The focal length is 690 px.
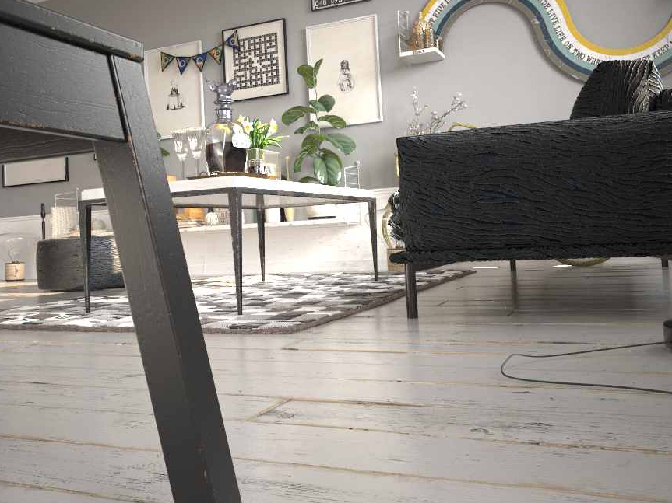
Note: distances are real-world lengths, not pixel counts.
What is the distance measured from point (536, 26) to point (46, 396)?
4.13 meters

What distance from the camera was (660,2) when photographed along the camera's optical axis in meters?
4.28

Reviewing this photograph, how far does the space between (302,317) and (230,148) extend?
724mm

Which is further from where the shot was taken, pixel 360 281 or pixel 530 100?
pixel 530 100

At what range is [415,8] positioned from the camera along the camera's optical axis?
193 inches

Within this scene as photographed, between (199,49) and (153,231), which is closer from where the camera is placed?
(153,231)

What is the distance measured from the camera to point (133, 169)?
1.78ft

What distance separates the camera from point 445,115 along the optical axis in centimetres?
485

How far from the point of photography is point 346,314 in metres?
2.38

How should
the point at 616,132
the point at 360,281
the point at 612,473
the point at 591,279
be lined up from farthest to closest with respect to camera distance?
1. the point at 360,281
2. the point at 591,279
3. the point at 616,132
4. the point at 612,473

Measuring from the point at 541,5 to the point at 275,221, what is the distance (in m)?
2.39

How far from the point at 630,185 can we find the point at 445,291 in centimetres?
130

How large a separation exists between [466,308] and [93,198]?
4.87 ft

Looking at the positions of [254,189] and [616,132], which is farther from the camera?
[254,189]

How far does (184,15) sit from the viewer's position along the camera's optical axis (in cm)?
568

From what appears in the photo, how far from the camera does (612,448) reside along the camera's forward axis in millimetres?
887

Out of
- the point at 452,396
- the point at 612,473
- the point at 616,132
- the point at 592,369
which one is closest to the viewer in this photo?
the point at 612,473

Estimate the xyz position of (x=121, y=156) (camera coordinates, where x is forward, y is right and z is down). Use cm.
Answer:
(55, -17, -8)

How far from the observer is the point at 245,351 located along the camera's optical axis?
1.78 meters

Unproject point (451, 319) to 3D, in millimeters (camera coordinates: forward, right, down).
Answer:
(2156, 354, 209)

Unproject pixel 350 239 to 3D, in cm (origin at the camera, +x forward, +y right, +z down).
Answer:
(518, 10, -10)

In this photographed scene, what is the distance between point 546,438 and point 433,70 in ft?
13.9

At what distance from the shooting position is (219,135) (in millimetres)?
2543
